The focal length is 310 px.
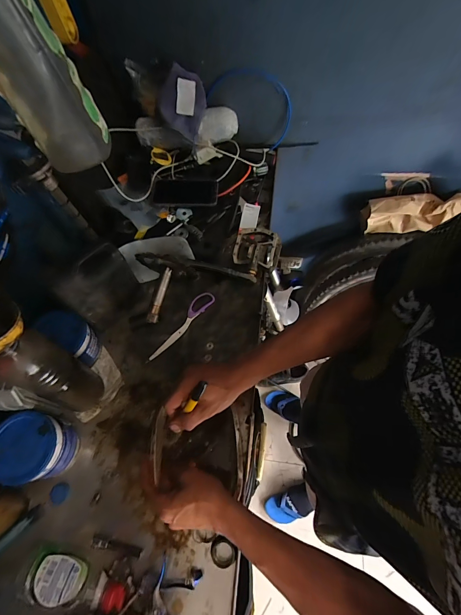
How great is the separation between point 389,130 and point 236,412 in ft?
2.633

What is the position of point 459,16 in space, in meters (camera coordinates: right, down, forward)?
(0.429, -0.546, 0.572)

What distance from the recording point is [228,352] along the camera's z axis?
0.626 meters

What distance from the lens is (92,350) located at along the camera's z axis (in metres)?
0.602

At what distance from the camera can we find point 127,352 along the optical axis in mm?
627

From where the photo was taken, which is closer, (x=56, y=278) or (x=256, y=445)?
(x=56, y=278)

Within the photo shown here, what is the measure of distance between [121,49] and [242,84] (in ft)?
0.923

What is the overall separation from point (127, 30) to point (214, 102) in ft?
0.751

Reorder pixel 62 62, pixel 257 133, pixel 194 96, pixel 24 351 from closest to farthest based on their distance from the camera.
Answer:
pixel 62 62, pixel 24 351, pixel 194 96, pixel 257 133

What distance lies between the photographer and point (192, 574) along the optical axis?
0.474 m

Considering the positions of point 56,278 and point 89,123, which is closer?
point 89,123

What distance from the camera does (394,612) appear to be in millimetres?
314

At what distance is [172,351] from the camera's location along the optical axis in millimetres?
628

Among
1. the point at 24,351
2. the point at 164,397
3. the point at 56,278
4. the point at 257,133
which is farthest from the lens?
the point at 257,133

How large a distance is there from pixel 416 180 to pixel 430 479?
90.7 cm

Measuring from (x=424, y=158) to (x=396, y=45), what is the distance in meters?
0.323

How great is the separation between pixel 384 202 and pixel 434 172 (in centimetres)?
14.7

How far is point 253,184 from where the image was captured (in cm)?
81.3

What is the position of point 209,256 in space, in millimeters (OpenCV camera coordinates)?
(-49, -118, 701)

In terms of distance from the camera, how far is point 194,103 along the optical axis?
0.714m

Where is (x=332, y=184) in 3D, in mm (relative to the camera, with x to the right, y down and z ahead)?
(317, -384, 952)

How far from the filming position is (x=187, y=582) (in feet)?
1.531
